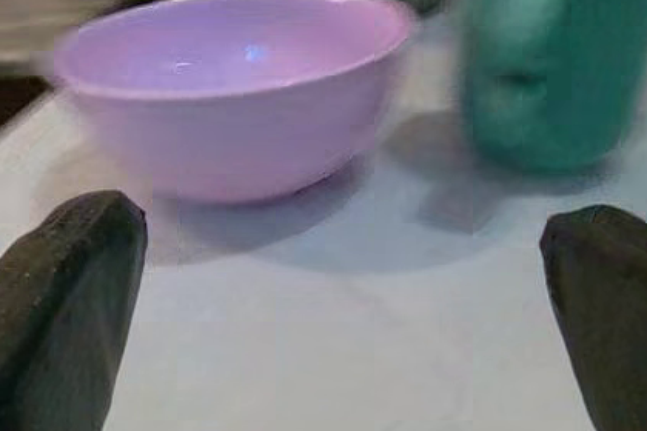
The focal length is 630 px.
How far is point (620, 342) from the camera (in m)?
0.078
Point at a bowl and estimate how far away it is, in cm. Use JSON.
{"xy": [233, 97], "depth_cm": 19.0}
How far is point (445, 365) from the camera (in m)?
0.178
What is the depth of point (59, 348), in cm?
6.7
